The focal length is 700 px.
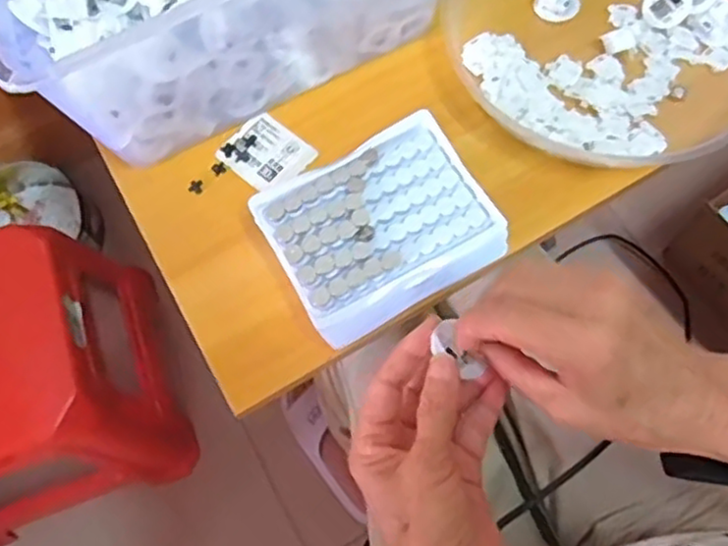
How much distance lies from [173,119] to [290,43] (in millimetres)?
91

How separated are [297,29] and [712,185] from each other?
77.3 centimetres

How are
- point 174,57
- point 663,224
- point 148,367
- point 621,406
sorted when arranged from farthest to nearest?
point 663,224 > point 148,367 > point 174,57 > point 621,406

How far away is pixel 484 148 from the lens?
489 millimetres

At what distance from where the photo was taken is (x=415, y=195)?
431 mm

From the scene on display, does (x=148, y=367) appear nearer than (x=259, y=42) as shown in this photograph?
No

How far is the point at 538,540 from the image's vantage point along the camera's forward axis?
21.64 inches

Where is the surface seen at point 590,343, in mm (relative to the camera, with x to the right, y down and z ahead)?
(95, 29, 290)

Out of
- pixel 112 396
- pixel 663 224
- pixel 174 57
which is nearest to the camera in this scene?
pixel 174 57

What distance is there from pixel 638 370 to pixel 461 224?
6.17 inches

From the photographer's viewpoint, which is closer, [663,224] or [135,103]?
[135,103]

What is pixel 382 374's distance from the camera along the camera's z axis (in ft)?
1.160

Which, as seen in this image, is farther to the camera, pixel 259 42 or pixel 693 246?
pixel 693 246

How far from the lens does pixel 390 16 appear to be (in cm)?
48.2

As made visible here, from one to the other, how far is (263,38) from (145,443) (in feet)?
1.815

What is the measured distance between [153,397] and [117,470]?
3.60 inches

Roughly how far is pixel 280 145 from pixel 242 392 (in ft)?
0.583

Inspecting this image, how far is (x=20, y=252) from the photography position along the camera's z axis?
0.758 metres

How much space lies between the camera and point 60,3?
411 millimetres

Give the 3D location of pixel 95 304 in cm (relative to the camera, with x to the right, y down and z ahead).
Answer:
(-37.4, 4.4, 98.0)

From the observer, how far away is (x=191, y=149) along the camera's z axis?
498mm

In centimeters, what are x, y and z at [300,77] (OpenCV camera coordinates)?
(-4.4, -13.6, 48.1)

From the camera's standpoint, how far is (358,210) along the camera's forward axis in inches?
16.71
